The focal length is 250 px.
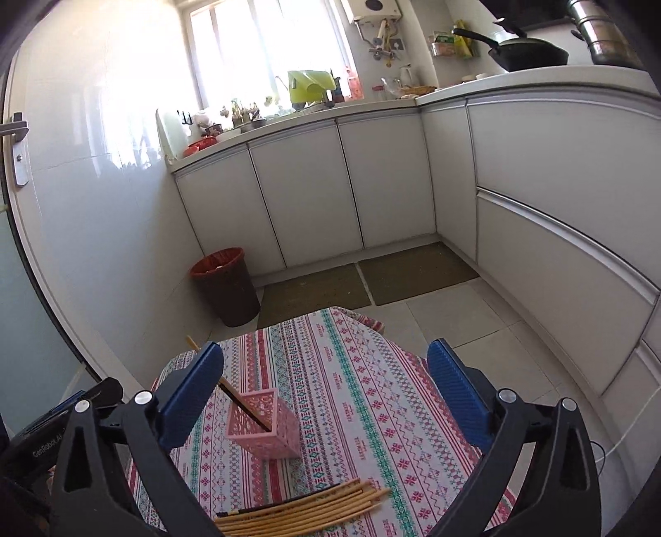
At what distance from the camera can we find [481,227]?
0.80 meters

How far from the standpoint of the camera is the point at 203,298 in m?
1.10

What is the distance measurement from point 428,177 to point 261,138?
0.79 metres

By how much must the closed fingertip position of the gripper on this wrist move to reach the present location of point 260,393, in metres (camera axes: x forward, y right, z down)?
(0.190, -0.092, 0.130)

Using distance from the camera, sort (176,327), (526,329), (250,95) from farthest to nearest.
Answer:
1. (250,95)
2. (176,327)
3. (526,329)

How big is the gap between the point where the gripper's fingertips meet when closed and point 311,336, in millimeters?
418

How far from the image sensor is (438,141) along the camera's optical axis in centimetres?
89.2

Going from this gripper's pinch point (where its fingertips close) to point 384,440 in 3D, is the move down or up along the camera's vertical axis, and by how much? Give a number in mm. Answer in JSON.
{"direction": "down", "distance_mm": 206}

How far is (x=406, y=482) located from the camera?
0.24 meters

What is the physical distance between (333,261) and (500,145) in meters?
0.94

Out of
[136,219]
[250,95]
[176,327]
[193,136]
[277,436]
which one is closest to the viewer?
[277,436]

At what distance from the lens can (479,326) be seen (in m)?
0.74

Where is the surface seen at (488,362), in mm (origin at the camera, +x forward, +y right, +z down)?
(612, 482, 264)

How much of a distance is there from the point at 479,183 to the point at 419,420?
77.3 centimetres

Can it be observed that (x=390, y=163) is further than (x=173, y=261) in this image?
Yes

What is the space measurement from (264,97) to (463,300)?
1.64 m

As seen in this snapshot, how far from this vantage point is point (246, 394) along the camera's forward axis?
320mm

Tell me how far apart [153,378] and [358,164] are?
3.784ft

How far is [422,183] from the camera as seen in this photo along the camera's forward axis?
1.10m

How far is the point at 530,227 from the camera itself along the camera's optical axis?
20.90 inches

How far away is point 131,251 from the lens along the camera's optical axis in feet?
2.17

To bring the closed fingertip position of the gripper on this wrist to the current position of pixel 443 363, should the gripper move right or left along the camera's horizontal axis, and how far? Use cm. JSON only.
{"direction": "right", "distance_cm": 4.7}

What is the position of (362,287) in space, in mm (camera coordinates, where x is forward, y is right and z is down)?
(1124, 160, 63)

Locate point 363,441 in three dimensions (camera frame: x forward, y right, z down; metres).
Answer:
(0.311, 0.054, 0.247)

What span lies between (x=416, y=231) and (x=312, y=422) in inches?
43.13

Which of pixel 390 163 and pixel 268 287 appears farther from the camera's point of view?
pixel 268 287
